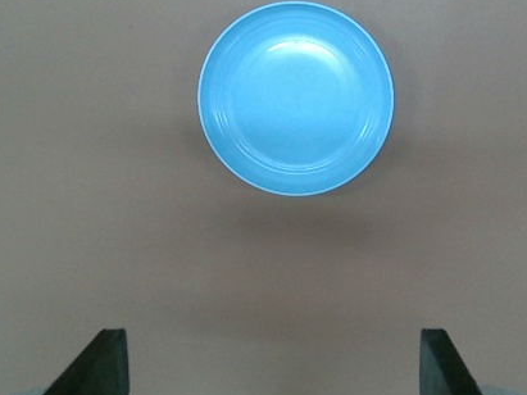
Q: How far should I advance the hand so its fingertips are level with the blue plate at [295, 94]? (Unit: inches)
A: 14 inches
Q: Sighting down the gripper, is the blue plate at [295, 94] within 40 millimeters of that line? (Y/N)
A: N
